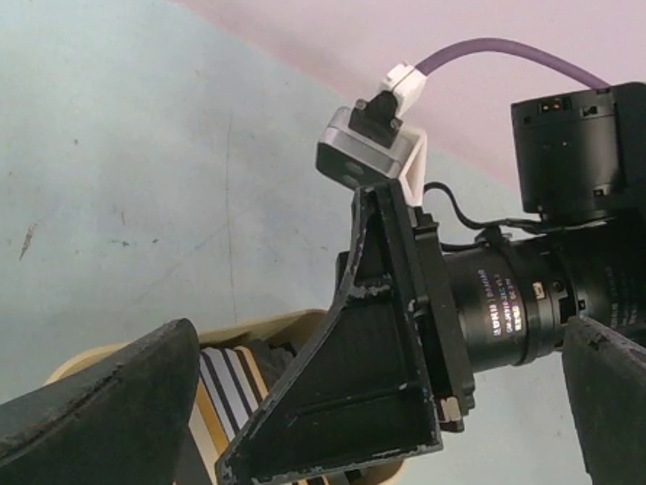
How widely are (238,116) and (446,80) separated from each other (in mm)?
223

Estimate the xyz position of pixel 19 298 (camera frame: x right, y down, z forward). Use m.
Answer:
(-0.139, 0.026, 0.301)

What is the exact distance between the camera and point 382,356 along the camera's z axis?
0.734ft

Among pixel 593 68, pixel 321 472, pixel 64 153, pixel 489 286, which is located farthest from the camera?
pixel 593 68

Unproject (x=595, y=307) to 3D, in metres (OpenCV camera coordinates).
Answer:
(0.112, 0.026, 0.245)

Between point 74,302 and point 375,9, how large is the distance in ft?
1.159

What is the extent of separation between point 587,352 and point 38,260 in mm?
272

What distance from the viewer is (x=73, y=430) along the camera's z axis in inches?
3.68

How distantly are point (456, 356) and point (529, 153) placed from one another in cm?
10.3

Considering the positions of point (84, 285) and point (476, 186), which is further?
point (476, 186)

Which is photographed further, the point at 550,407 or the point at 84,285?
the point at 550,407

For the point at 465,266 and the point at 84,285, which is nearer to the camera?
the point at 465,266

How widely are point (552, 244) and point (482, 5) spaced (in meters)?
0.348

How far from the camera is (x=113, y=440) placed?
106mm

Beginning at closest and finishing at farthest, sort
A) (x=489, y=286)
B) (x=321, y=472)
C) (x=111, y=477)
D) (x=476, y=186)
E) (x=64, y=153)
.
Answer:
(x=111, y=477) → (x=321, y=472) → (x=489, y=286) → (x=64, y=153) → (x=476, y=186)

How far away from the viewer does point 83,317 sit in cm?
31.5

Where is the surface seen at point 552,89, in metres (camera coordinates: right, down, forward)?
(0.233, -0.155, 0.613)

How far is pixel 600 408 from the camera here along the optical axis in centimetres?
11.8

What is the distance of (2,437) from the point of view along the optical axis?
8.4 cm

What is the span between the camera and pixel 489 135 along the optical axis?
0.655 m

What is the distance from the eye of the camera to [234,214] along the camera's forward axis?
41.7 cm

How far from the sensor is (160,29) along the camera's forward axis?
47.9cm

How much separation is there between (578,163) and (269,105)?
308 millimetres
